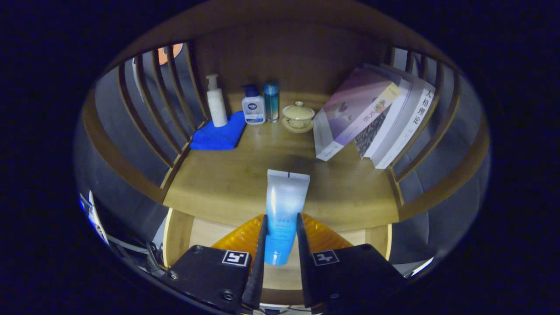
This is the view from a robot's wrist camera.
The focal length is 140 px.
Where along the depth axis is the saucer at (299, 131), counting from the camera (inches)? 14
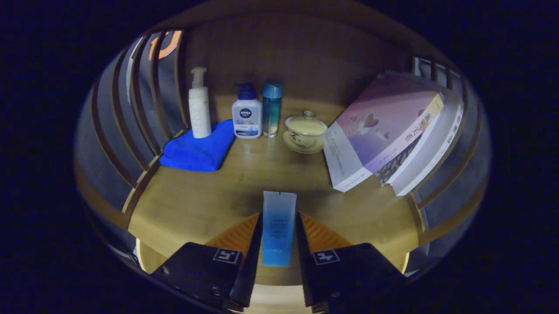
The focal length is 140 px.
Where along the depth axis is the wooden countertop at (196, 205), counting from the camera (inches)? 6
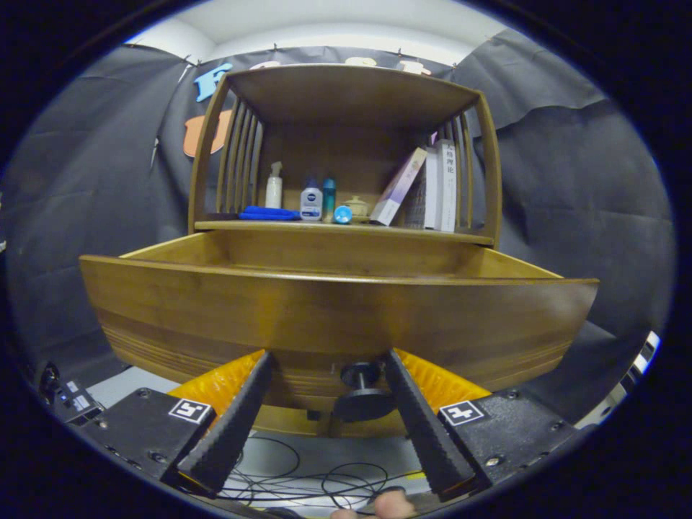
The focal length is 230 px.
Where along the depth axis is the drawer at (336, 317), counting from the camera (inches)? 5
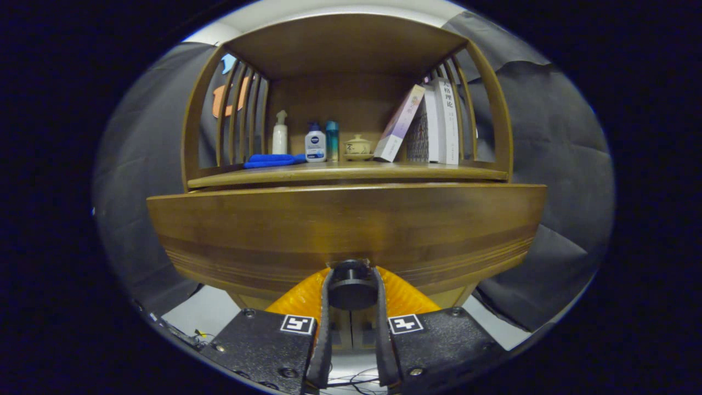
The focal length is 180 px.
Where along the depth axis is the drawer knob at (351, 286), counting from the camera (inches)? 4
